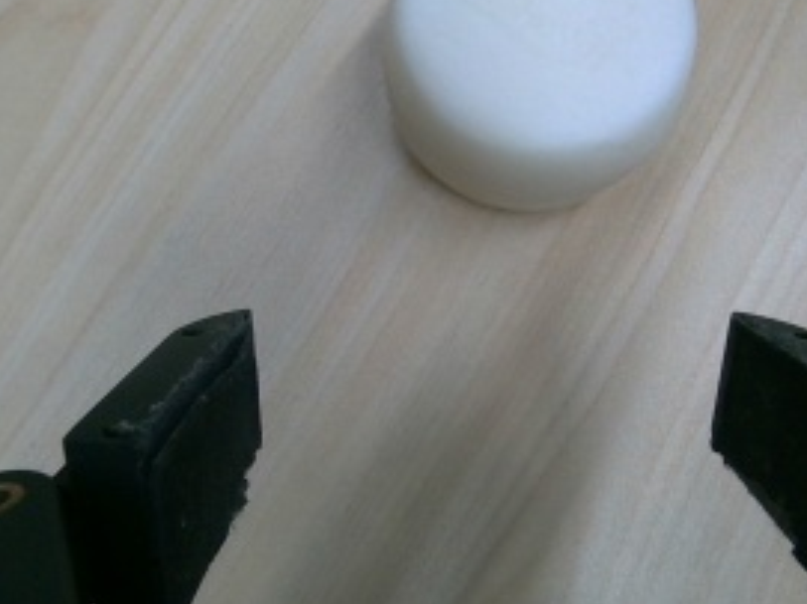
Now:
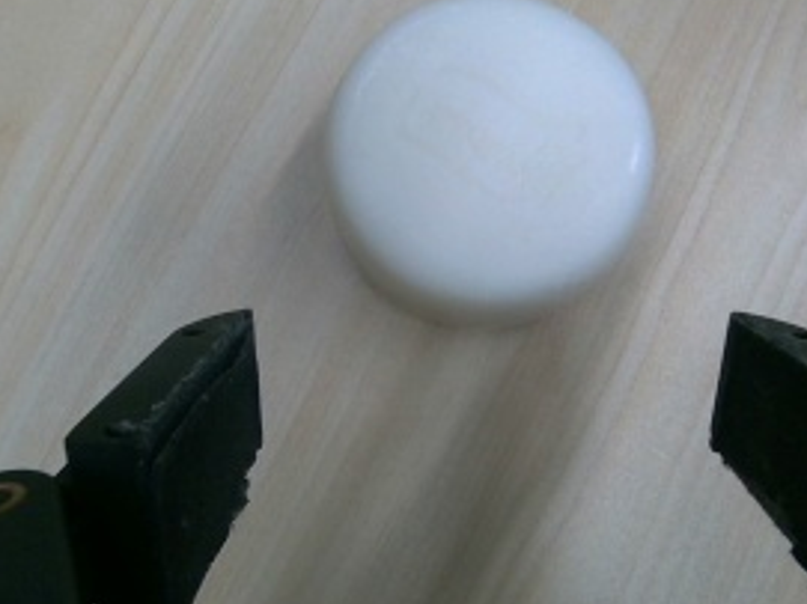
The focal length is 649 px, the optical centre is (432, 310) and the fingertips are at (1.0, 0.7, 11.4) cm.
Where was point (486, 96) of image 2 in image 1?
out of view
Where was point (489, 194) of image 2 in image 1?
[542, 56]
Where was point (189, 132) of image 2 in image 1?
[253, 25]
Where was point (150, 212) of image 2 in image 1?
[211, 95]
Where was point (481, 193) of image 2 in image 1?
[534, 54]
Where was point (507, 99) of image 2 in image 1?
out of view
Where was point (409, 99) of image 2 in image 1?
out of view
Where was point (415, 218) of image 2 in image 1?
[470, 73]
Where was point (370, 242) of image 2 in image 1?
[425, 95]
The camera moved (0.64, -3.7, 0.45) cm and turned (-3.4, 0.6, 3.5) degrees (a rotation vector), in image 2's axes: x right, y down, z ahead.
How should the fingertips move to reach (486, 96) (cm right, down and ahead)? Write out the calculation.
Match in image 1: out of view, so can't triangulate
Estimated depth ~ 12.1 cm
Right of the camera = (x - centre x) * depth / focal length = (486 - 432) * 12.1 / 649 = 1.0 cm
Down from the camera = (y - centre y) * depth / focal length = (96 - 310) * 12.1 / 649 = -4.0 cm
Offset = (right, down, depth) - fingertips = (1.0, -4.0, 12.1) - (1.0, 0.7, 11.4) = (0.0, -4.7, 0.7) cm
Between the fingers? no
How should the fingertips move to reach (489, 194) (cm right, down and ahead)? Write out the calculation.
Match in image 1: (542, 56)
Lens distortion: small
With the camera's turn undone = (542, 56) rotated by (3.4, -0.6, -3.5) degrees = (521, 5)
Shift in y = 5 - 194 = -189 px
Pixels from centre = 5 - 310 = -305 px
Depth = (focal length * move down - pixels from centre * move ahead) / shift = (649 * (-3.7) - (-305) * 0.45) / (-189) = (-2401.3 - (-137.25)) / (-189) = -2264.05 / (-189) = 12.0 cm
Right of the camera = (x - centre x) * depth / focal length = (489 - 432) * 12.0 / 649 = 1.1 cm
Down from the camera = (y - centre y) * depth / focal length = (194 - 310) * 12.0 / 649 = -2.1 cm
Offset = (right, down, depth) - fingertips = (1.1, -2.1, 12.0) - (1.0, 0.7, 11.4) = (0.1, -2.8, 0.6) cm
Between the fingers? no
